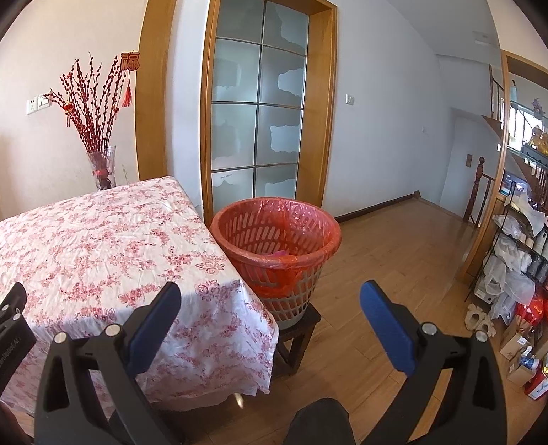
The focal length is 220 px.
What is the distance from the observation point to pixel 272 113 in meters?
1.604

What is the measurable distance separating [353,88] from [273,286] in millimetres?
1885

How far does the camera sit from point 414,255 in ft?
5.649

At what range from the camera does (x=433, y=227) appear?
2310 millimetres

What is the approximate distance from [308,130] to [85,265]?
181.8 cm

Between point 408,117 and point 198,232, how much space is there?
3043mm

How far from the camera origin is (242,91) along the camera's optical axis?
138.7cm

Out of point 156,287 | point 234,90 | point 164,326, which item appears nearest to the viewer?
point 164,326

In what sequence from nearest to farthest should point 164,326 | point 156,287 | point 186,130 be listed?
1. point 164,326
2. point 156,287
3. point 186,130

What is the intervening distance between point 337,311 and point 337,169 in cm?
123.1

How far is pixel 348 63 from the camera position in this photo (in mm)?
1425

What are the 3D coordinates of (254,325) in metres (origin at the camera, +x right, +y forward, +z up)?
(-0.030, 0.312, -0.161)

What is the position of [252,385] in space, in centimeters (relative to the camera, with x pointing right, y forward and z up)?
(-5.5, 45.9, -43.4)

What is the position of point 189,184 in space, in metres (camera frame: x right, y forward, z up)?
(-0.493, 1.193, 0.220)

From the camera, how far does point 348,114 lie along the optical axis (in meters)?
1.661

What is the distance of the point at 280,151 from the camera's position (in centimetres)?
180.7

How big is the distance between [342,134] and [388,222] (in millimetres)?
1222

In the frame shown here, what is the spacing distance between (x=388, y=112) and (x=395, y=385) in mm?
2481

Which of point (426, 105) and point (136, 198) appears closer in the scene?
point (136, 198)

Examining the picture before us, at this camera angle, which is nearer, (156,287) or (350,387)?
(156,287)

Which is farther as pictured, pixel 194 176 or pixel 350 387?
pixel 194 176

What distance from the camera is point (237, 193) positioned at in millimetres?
1751

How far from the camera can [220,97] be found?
1321 millimetres
